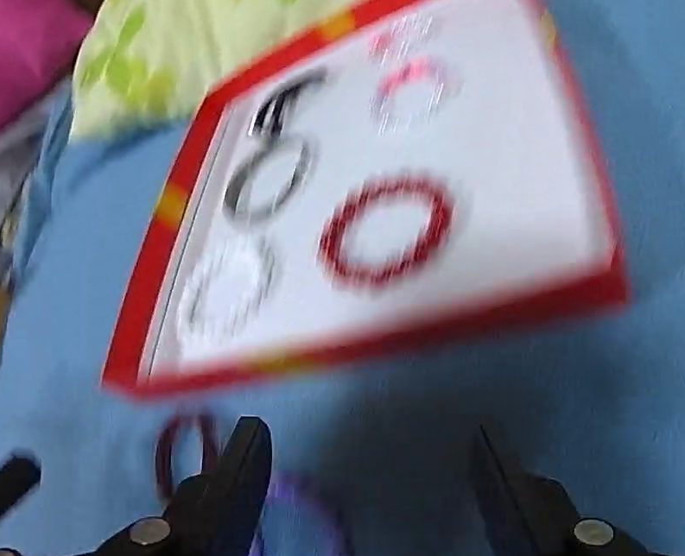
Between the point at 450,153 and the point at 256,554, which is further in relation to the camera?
the point at 450,153

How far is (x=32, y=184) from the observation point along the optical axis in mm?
656

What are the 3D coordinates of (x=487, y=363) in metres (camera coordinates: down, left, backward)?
(0.031, -0.052, -0.185)

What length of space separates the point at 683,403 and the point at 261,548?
0.551 feet

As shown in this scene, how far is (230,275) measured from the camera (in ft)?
0.98

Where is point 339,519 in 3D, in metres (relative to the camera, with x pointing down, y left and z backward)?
(0.090, 0.002, -0.184)

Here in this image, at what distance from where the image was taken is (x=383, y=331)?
0.19 metres

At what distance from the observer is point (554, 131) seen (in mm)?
218

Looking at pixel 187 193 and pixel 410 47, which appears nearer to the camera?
pixel 410 47

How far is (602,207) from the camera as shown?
0.611ft

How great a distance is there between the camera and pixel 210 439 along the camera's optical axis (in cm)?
24.1

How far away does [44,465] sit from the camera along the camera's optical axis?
13.07 inches

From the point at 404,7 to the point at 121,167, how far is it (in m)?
0.37

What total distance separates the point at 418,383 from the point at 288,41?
0.970 ft

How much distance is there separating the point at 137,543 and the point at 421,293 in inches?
6.29

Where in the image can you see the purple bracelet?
[300,551]

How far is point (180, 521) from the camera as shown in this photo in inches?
3.25

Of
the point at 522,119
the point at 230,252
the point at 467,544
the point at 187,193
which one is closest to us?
the point at 467,544
